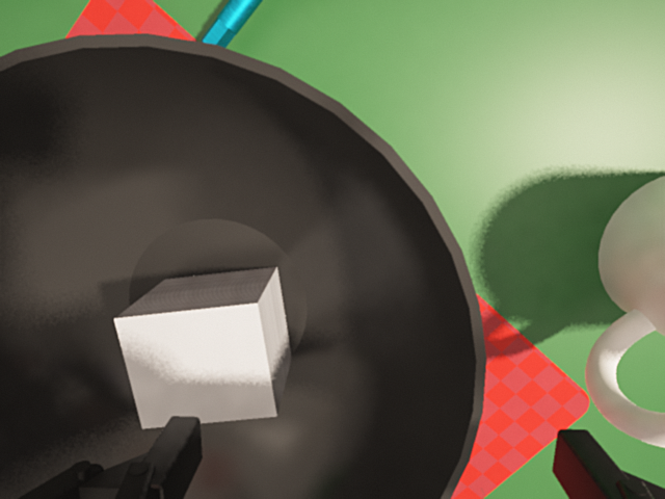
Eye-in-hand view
Distance, the block seen at (208, 347) to the bowl seen at (213, 195), in millimeters? Answer in JSON.
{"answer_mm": 63}
Tell me which of the block seen at (208, 347) and the bowl seen at (213, 195) sits nearer to the lens. Answer in JSON.
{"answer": "block"}
What's the camera depth reading for the spot at (166, 336), in millimeters? Answer in JSON.
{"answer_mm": 153}
What distance separates the spot at (565, 29) from the camera, in millimeters? Answer in JSON.
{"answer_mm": 170}
Which object lies further away from the lens, the spot at (528, 259) or the spot at (240, 79)? Answer in JSON.
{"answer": "spot at (528, 259)"}
Estimate the distance between the camera and the spot at (530, 127). I need it in millimeters. Answer in JSON.
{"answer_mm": 179}
